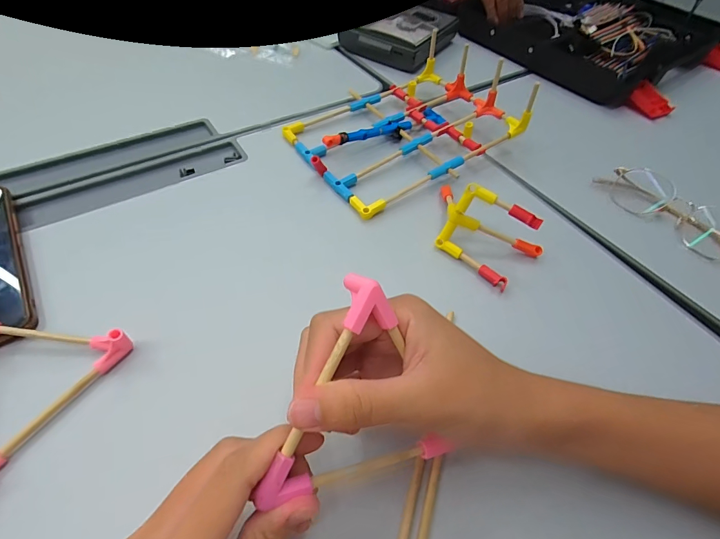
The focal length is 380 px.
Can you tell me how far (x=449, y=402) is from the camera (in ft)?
0.536

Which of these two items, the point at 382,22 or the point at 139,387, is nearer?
the point at 139,387

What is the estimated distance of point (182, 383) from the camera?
266mm

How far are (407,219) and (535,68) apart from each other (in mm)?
386

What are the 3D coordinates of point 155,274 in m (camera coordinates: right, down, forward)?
(-0.161, 0.004, 0.298)

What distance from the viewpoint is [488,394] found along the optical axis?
0.171m

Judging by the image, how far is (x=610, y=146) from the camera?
1.728 ft

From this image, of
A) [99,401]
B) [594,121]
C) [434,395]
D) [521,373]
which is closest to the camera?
[434,395]

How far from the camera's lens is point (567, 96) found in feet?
1.758

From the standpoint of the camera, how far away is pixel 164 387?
0.259 meters

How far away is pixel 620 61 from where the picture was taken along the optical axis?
58.4cm

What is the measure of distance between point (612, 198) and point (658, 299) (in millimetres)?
125

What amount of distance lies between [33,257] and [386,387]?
30.5 cm

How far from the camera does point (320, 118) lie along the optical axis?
438 mm

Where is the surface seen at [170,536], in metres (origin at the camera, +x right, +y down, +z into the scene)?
(-0.070, 0.099, 0.140)

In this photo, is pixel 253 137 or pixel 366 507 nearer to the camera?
pixel 366 507

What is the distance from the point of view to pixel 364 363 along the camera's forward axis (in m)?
0.211

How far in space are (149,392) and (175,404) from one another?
0.019 meters

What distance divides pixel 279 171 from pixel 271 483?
0.296 metres

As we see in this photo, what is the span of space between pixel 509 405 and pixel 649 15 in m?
0.803

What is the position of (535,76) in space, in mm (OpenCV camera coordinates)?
(261, -287, 565)

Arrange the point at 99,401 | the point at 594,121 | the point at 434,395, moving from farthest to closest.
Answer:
the point at 594,121
the point at 99,401
the point at 434,395

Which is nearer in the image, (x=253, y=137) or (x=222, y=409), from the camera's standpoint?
(x=222, y=409)
